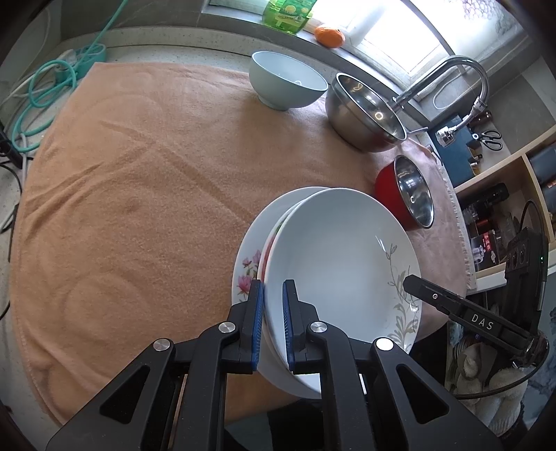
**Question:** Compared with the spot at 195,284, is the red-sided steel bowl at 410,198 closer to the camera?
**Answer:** no

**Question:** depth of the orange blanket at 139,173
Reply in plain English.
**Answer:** The camera is separated from the orange blanket at 139,173 by 0.160 metres.

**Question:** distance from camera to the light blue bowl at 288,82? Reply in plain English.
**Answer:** Seen from the camera, the light blue bowl at 288,82 lies at a depth of 0.197 metres.

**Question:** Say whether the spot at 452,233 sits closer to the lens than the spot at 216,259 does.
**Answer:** no

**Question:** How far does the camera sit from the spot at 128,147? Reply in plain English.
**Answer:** Measured from the camera, the spot at 128,147 is 0.160 metres away.

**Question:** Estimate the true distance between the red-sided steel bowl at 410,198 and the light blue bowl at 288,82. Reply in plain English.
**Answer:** The actual distance between the red-sided steel bowl at 410,198 and the light blue bowl at 288,82 is close to 0.251 metres.

